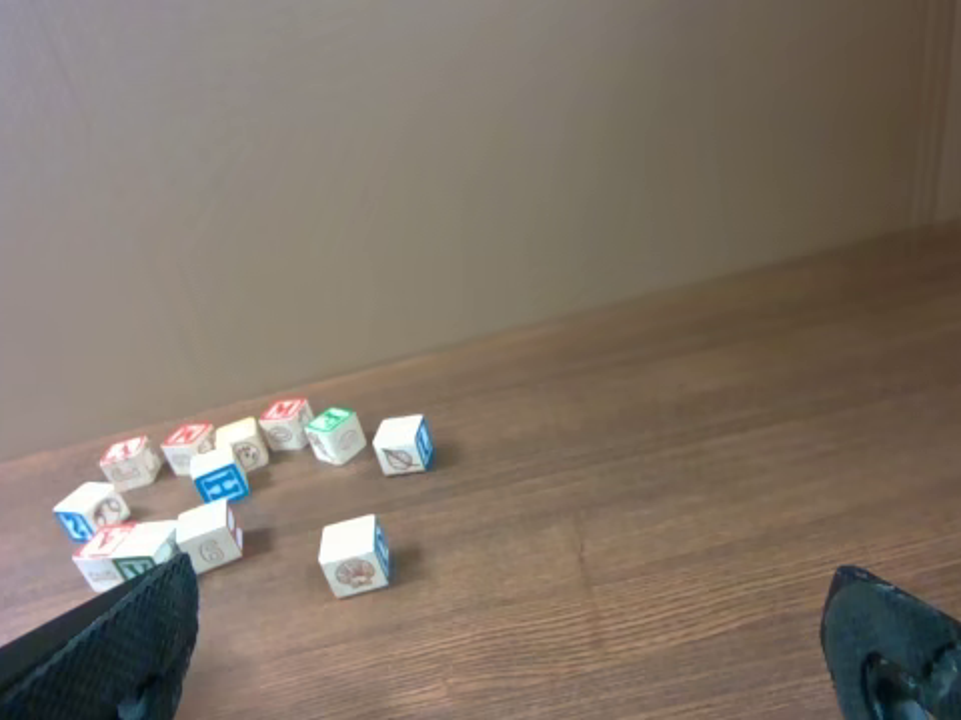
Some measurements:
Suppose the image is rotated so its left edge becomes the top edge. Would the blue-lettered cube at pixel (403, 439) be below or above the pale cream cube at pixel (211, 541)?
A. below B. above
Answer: A
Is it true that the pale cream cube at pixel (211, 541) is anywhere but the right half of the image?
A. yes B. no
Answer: A
